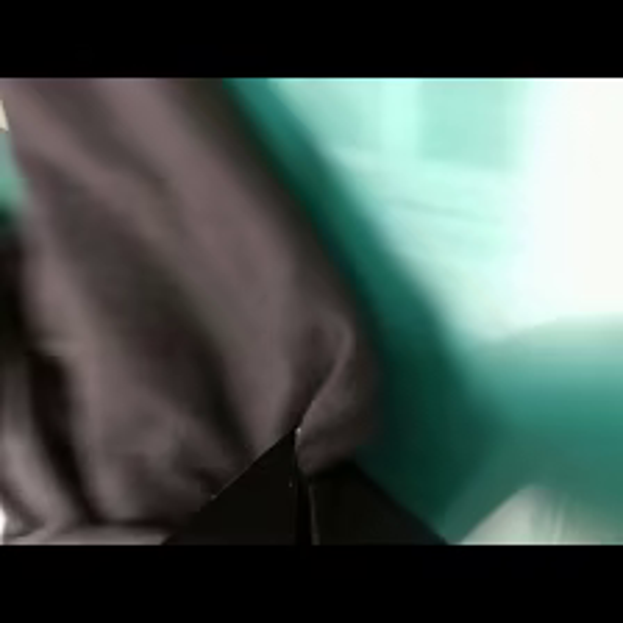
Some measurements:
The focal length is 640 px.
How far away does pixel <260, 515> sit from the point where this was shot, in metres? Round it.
0.12 metres.
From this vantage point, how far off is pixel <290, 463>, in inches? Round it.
I'd say 6 inches.
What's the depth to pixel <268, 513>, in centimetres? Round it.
I'd estimate 12 centimetres.
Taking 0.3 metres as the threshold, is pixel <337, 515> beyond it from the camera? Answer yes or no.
no
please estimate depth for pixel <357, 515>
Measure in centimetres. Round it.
About 11 centimetres from the camera.
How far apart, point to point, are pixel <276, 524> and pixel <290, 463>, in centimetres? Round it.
About 3 centimetres.
